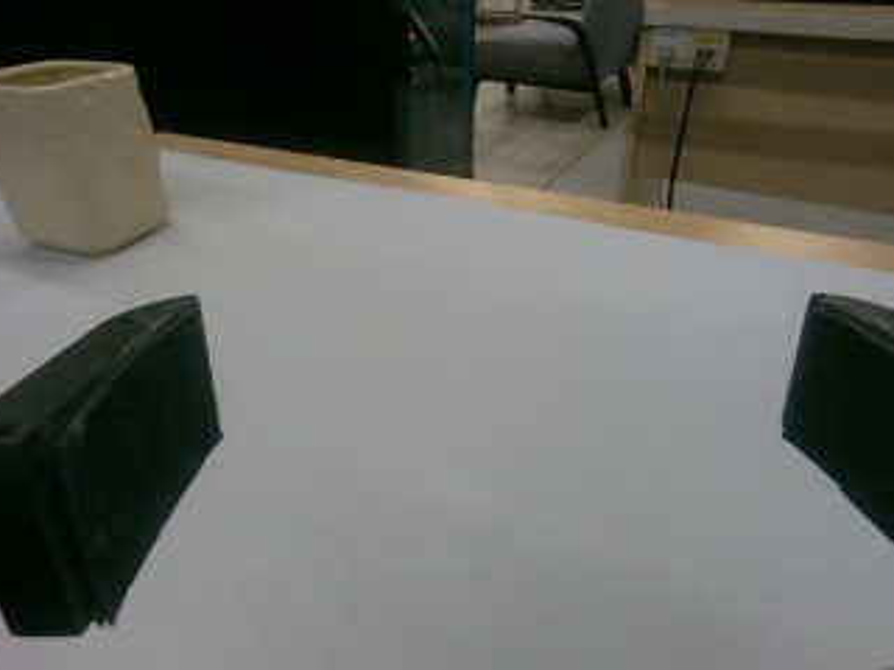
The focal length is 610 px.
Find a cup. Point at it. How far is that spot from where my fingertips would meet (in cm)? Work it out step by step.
Where the fingertips would meet: pixel (505, 370), depth ~ 11.2 cm
Cup: pixel (57, 115), depth ~ 35.3 cm
Ahead = object depth - fingertip depth = 35.3 - 11.2 = 24.1 cm
Right of the fingertips ~ -24.3 cm
Down from the fingertips ~ -13.5 cm
Distance = sqrt(ahead**2 + right**2 + down**2) = sqrt(24.1**2 + (-24.3)**2 + (-13.5)**2) = 36.8 cm
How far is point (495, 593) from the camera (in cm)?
19.8
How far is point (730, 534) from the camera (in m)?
0.215
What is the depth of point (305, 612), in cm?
19.3
